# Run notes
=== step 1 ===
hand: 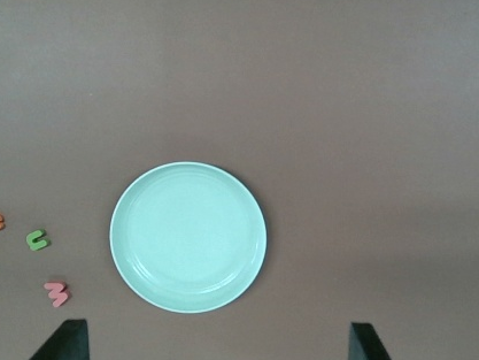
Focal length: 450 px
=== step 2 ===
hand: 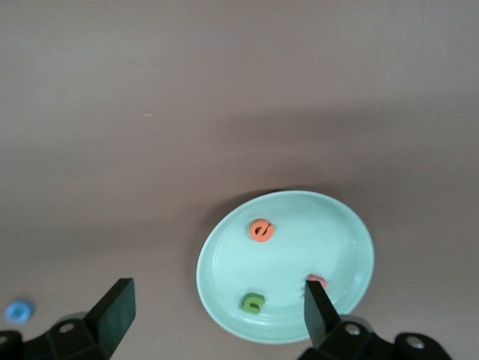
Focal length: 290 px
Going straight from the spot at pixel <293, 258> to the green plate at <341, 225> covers 7 centimetres.
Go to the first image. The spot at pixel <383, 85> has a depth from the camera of 55 centimetres.
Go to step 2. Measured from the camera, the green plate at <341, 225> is 32 centimetres away.
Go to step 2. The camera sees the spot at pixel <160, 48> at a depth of 26 centimetres.
